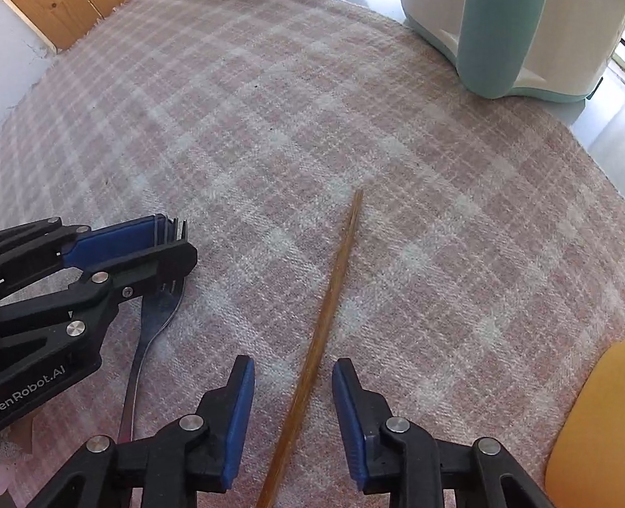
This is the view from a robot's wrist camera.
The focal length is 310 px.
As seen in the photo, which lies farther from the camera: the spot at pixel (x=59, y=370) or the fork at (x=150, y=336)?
the fork at (x=150, y=336)

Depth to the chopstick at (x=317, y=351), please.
~0.126 m

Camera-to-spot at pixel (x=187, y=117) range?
~0.184 m

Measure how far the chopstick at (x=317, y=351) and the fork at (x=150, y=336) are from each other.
~0.087 m

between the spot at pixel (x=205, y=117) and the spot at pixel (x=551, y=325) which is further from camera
the spot at pixel (x=205, y=117)

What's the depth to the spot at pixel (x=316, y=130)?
~0.163 m

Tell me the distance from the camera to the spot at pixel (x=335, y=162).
~0.155 m

